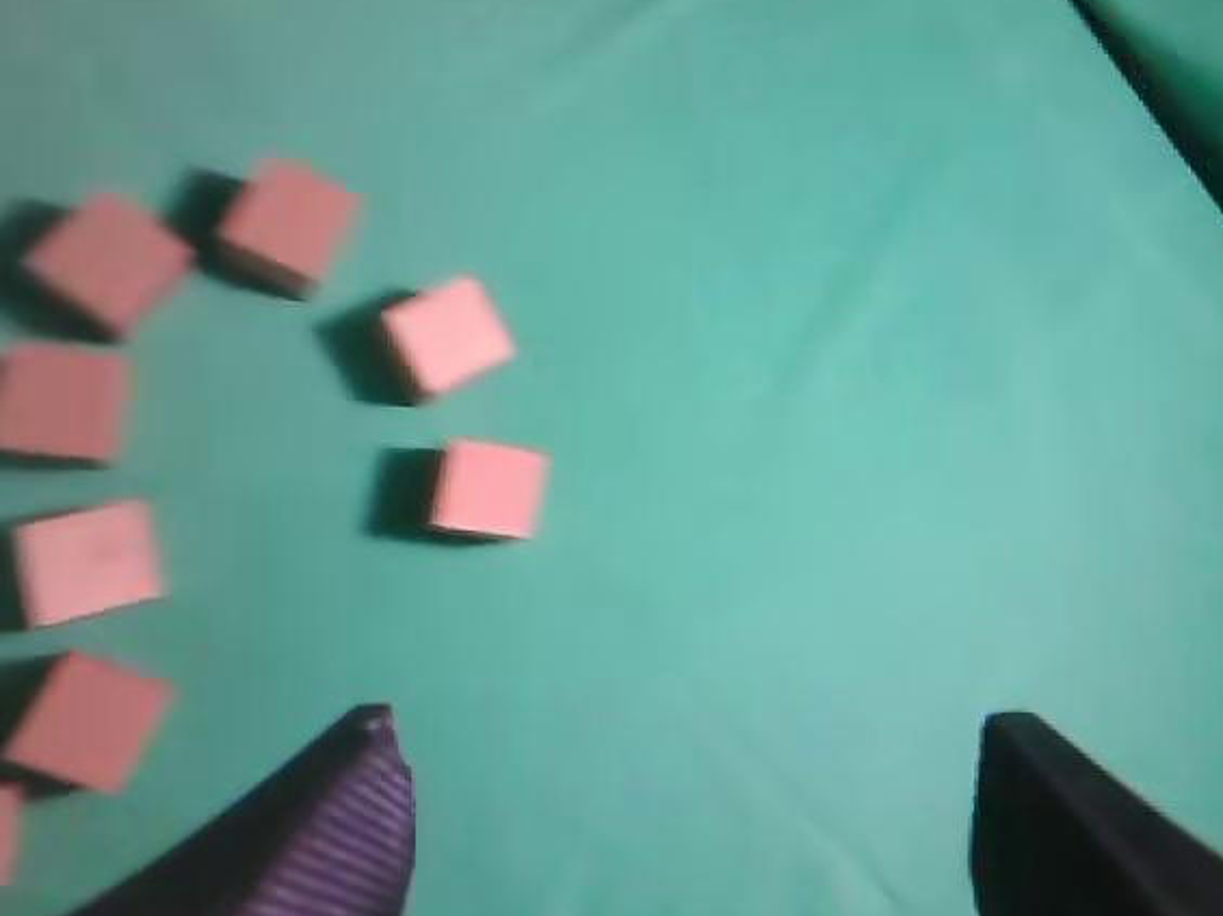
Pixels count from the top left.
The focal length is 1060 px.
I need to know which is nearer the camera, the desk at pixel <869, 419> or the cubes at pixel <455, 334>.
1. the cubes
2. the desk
1
